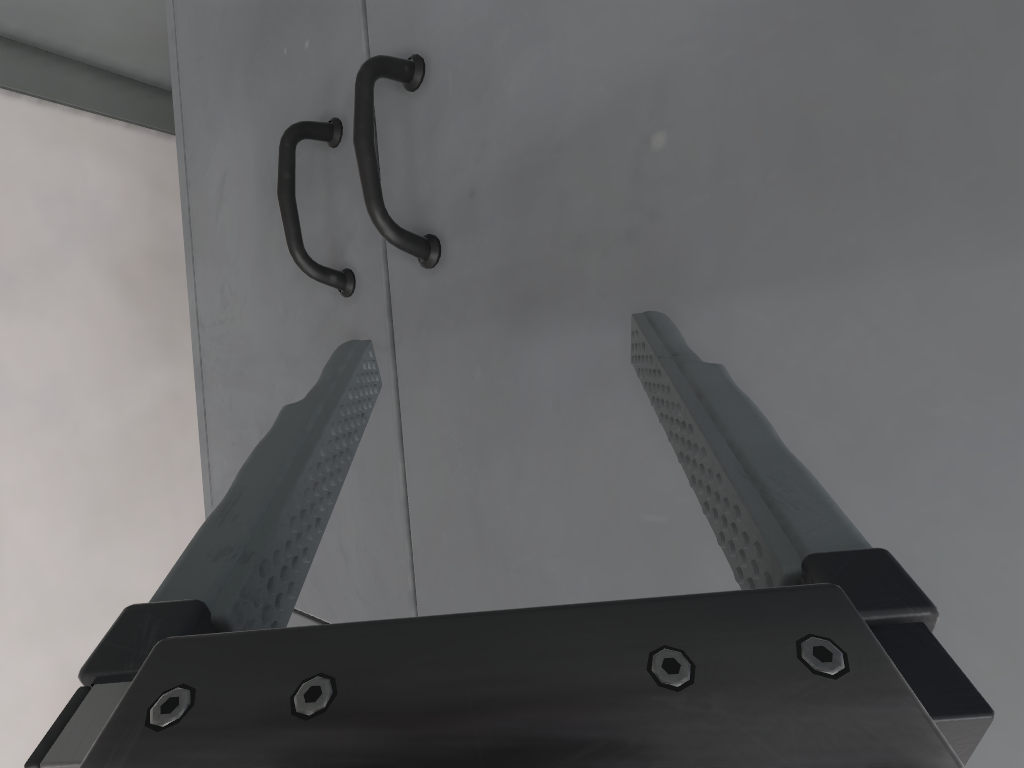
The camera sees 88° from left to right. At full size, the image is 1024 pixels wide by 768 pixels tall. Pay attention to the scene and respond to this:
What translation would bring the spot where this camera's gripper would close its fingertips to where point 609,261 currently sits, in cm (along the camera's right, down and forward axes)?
(4.7, -4.5, 7.2)

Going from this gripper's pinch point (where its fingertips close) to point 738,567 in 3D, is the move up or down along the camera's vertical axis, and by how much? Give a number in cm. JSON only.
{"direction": "down", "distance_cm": 4.3}

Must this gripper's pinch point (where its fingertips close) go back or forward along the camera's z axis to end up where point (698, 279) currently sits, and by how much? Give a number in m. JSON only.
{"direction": "forward", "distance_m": 0.045}

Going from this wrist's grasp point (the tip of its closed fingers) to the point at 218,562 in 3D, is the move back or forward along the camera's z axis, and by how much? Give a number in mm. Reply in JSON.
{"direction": "back", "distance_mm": 82}

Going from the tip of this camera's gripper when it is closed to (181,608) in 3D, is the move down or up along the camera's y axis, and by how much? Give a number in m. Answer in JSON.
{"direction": "down", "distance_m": 0.043}

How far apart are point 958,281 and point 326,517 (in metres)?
0.19

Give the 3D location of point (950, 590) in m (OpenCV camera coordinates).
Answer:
(0.137, 0.065, 0.165)

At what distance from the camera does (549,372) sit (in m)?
0.27

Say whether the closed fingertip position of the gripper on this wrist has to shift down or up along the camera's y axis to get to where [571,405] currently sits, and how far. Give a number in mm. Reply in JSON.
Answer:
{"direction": "down", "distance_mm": 21}

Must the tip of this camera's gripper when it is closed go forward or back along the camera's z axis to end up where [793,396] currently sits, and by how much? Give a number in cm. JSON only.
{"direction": "forward", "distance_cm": 2.4}

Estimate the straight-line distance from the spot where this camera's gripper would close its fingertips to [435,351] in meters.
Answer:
0.16

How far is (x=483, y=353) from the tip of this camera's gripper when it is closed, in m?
0.13

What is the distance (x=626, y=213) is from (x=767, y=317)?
0.251ft

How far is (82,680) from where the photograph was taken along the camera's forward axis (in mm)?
69

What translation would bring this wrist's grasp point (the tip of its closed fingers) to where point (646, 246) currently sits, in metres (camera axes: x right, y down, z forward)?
(0.061, -0.048, 0.059)

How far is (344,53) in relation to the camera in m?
0.37

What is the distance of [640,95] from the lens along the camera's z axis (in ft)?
0.74

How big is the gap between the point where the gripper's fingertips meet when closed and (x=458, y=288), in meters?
0.15

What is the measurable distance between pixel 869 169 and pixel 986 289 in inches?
2.03

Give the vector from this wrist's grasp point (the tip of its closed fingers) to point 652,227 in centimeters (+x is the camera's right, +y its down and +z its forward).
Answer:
(6.3, -5.6, 5.7)
